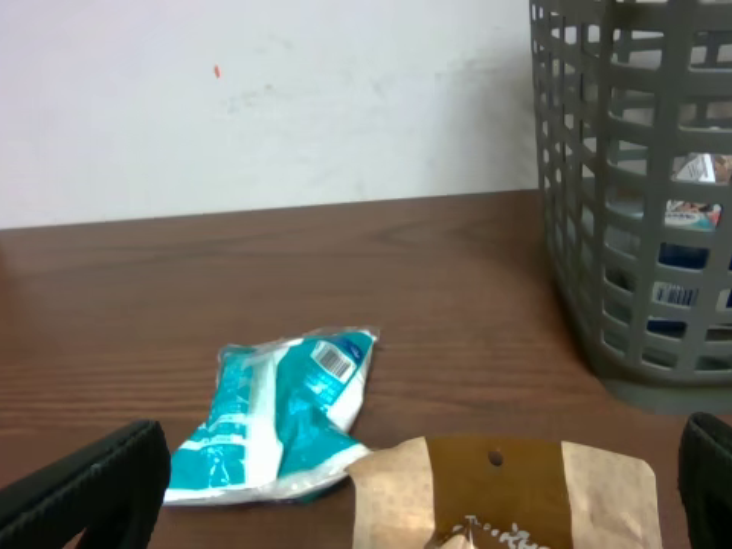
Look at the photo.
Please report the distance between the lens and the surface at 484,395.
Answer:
Estimated at 32.3 cm.
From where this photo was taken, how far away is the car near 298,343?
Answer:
The camera can't see the car from here.
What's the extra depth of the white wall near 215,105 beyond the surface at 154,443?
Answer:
About 48.5 cm further away.
